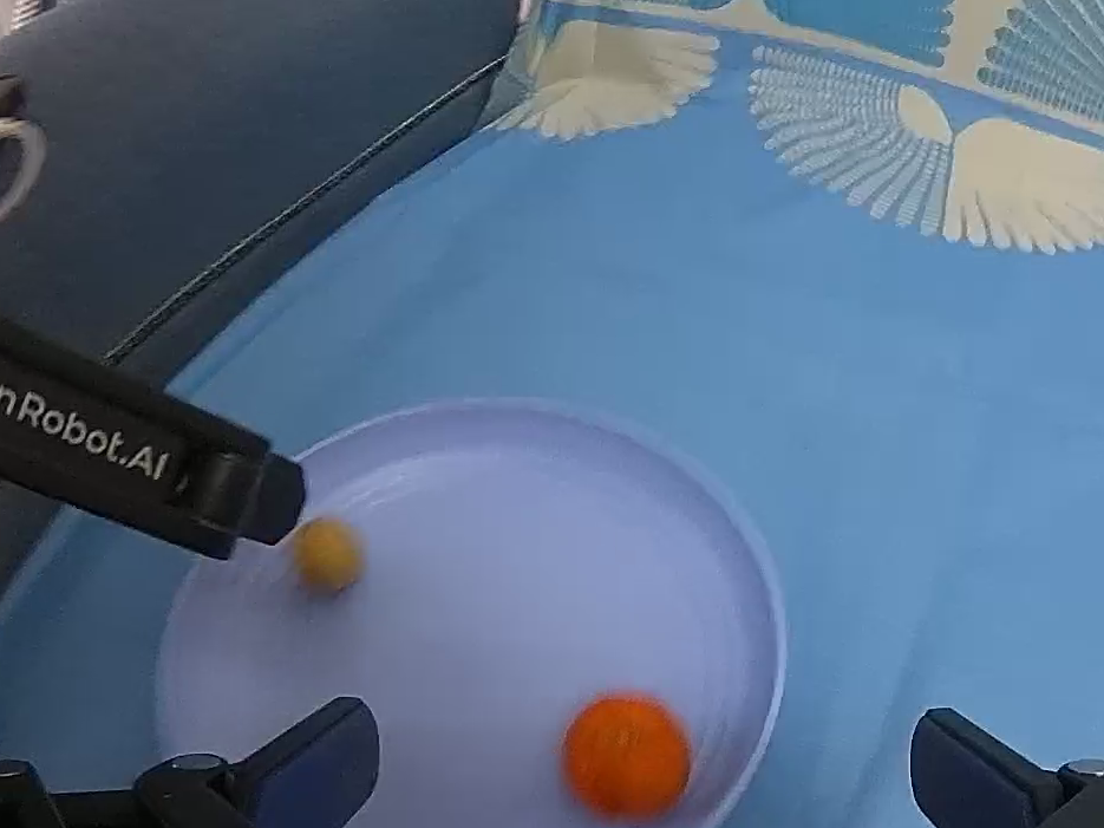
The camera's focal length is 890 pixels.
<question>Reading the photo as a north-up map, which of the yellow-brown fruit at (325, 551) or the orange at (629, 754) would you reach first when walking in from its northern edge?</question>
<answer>The yellow-brown fruit.</answer>
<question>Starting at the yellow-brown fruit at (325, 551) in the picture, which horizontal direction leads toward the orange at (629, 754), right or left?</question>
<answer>Right.</answer>
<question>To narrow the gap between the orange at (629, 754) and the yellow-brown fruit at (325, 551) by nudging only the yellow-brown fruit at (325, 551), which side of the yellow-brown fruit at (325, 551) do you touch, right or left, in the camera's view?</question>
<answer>Left.</answer>
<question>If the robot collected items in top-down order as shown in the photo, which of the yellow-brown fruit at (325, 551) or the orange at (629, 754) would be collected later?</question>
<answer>The orange.</answer>
